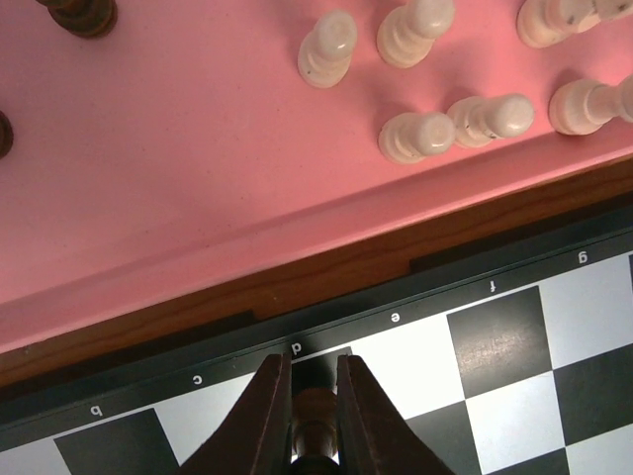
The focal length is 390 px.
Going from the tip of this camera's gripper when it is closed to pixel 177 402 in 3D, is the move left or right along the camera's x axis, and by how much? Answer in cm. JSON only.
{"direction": "left", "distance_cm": 4.2}

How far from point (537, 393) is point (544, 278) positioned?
41 mm

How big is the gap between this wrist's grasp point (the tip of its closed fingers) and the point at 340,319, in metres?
0.026

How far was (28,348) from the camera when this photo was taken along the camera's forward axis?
0.415 ft

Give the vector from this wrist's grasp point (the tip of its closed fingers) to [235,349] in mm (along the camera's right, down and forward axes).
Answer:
(-24, -1, 21)

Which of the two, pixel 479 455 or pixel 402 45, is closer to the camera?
pixel 402 45

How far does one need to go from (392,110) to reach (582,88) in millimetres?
58

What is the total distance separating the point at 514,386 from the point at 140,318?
12.7 centimetres

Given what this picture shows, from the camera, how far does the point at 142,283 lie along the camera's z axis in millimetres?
117

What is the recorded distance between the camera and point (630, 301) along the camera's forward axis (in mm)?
127

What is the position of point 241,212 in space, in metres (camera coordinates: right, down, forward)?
(-0.022, -0.009, 0.123)

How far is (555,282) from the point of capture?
0.123 meters

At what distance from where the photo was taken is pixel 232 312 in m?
0.131

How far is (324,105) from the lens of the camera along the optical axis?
0.390ft

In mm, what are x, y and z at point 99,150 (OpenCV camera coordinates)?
(-64, -26, 115)

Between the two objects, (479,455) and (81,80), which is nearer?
(81,80)

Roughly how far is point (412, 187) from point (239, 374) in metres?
0.080

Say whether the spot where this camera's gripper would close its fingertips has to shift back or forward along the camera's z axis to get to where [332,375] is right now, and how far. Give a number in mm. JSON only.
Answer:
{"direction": "forward", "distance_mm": 26}

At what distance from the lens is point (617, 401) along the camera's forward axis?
134mm

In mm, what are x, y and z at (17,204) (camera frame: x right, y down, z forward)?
(-89, -11, 115)

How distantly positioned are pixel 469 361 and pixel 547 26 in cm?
10.4

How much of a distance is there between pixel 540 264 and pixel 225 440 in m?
0.109

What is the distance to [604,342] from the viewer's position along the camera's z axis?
129 mm

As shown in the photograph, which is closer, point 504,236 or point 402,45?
point 402,45

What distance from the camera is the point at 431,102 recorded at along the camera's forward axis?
0.122 m
